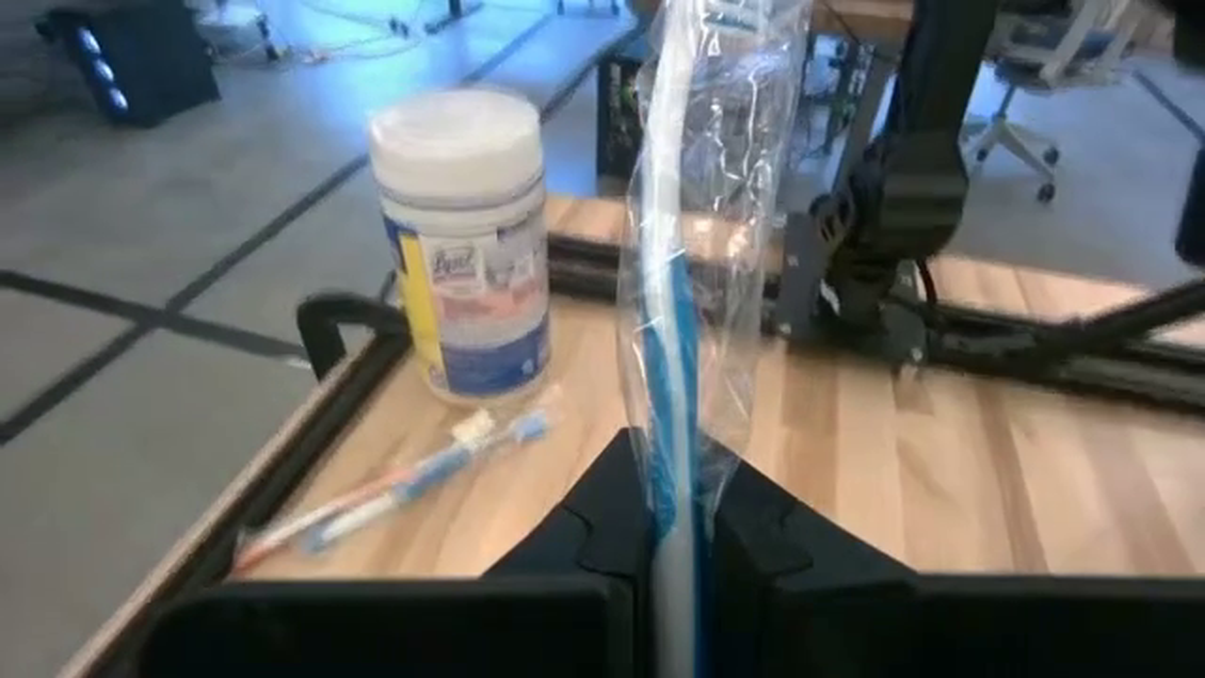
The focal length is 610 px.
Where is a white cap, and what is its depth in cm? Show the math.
Pixel: (454, 140)
Edge pixels: (371, 147), (539, 147)
Apparent span = 539 − 371 = 168 px
Real span ≈ 9.6 cm
Depth = focal length × real span / apparent span = 610 × 9.6 / 168 = 34.9 cm
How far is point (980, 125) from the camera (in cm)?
272.7
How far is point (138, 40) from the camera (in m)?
2.79
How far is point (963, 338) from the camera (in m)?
0.52
